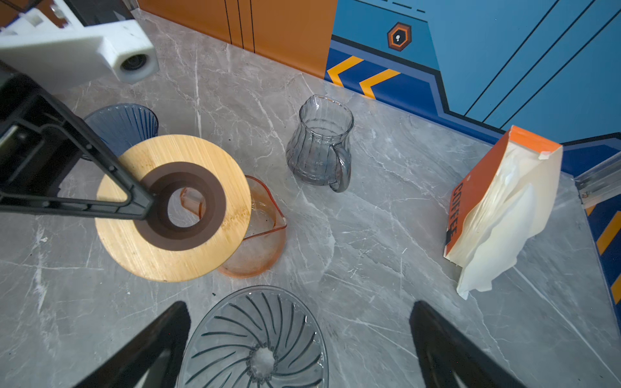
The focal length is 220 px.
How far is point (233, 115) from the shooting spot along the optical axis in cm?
42.4

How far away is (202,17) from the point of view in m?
0.579

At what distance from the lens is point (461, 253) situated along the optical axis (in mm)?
289

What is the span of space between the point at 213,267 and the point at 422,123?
481mm

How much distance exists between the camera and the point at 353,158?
39.5 cm

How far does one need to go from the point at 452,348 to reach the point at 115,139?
0.397 metres

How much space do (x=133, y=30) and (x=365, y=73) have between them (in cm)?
45.6

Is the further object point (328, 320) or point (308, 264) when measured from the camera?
point (308, 264)

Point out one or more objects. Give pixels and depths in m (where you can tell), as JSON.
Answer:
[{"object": "round bamboo ring", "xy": [175, 259]}, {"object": "white paper coffee filters", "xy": [504, 215], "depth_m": 0.249}, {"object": "grey ribbed glass dripper", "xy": [259, 339]}]

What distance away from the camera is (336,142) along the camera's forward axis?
0.293 meters

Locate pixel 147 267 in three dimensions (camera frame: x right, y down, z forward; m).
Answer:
(-0.103, 0.050, 0.144)

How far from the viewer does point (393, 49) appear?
44.0 centimetres

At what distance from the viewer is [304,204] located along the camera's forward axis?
336 mm

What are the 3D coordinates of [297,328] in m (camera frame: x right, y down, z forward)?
(-0.005, 0.116, 0.191)

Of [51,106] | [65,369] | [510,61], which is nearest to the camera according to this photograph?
[51,106]

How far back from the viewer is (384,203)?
0.350 m

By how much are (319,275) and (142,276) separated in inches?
7.75
